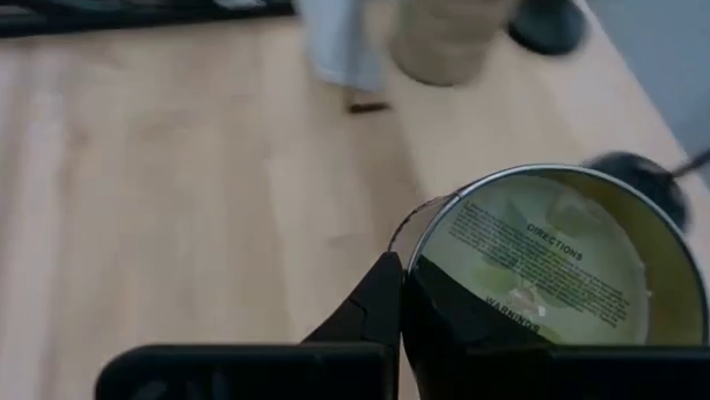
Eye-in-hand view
1. Along the viewing direction, how far away is the surface at column 396, row 213 in cm?
38.2
2. How far away from the viewer does the surface at column 284, row 247 sit in cm?
35.8
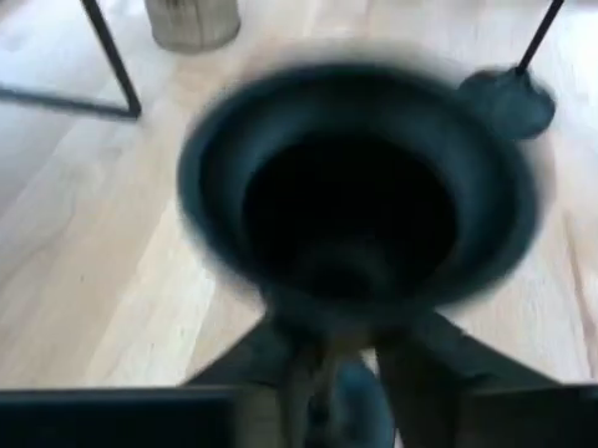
3. Along the viewing direction, how far away is the surface at column 96, row 316 in cm?
21.0
4. How far away from the viewer does the surface at column 161, row 332 sit in cm?
20.6
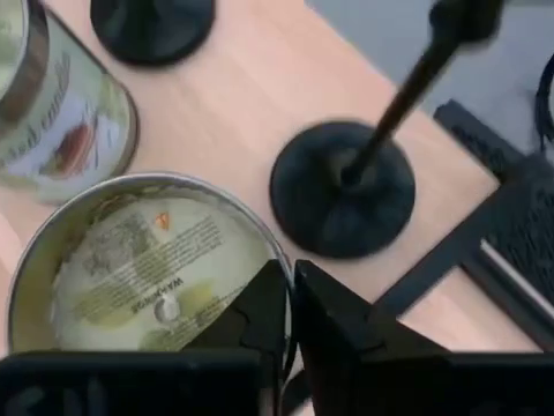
5. Along the viewing direction, how far away is the surface at column 216, row 153 in cm?
20.9
6. How far away from the viewer does the surface at column 21, row 247 sit in cm?
32.6
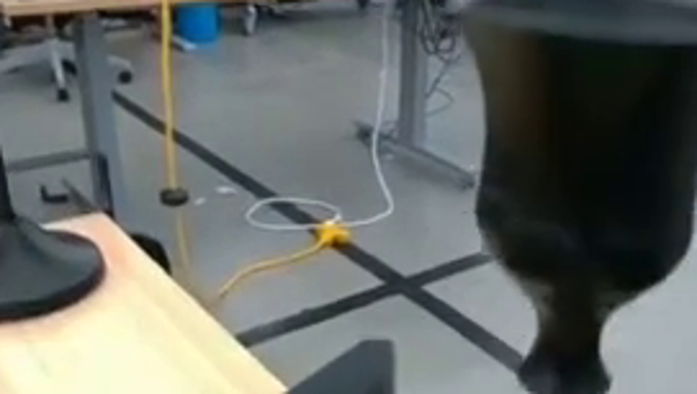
7. Along the viewing direction, how far away is the surface at column 19, row 145 in cm?
322.0
8. How far away from the viewer does the surface at column 109, row 233 sit in cm?
41.2
